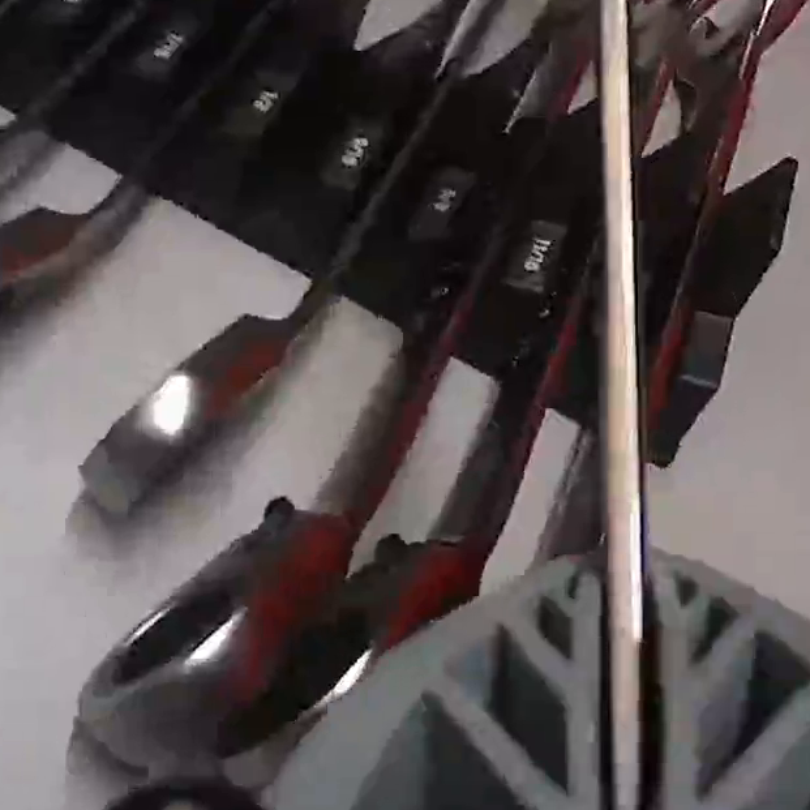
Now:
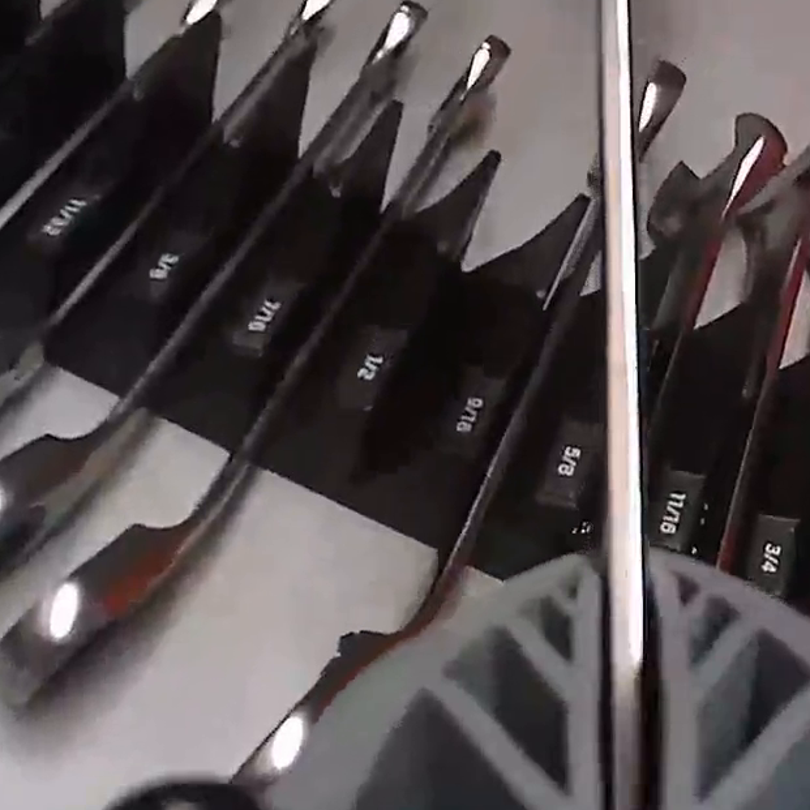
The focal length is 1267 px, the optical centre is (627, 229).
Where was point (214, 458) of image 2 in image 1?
[114, 170]
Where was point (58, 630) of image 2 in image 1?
out of view
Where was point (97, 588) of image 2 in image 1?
out of view
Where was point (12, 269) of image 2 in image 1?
out of view
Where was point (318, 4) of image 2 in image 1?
out of view
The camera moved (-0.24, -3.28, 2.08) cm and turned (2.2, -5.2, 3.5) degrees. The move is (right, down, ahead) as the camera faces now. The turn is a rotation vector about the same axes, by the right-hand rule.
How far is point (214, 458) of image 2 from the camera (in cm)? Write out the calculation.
Match in image 1: (114, 170)
Lens distortion: small
Corrected for the turn = (114, 170) rotated by (-2.2, 5.2, -3.5) degrees = (243, 247)
Parallax in y = 247 - 458 = -211 px
Pixels from centre = 247 - 229 = 18 px
Depth = (focal length * move down - pixels from centre * move ahead) / parallax = (1267 * (-3.28) - 18 * 2.08) / (-211) = (-4155.76 - 37.44) / (-211) = -4193.2 / (-211) = 19.9 cm
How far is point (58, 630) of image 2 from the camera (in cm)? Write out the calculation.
Match in image 1: out of view, so can't triangulate
Depth ~ 16.3 cm
